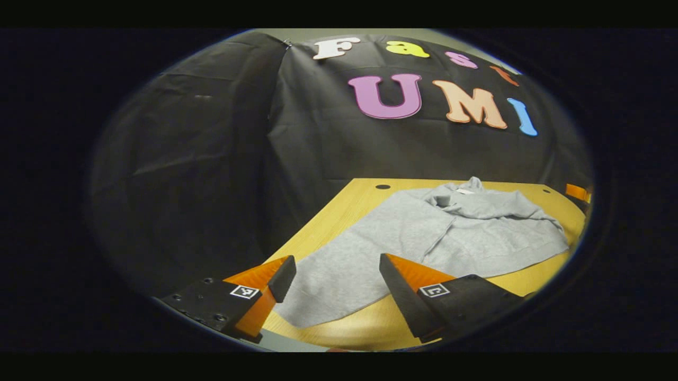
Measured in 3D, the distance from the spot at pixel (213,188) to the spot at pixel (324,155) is 18.7 inches.
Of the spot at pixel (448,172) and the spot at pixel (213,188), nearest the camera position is the spot at pixel (213,188).
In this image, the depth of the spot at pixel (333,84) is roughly 22.6 inches.
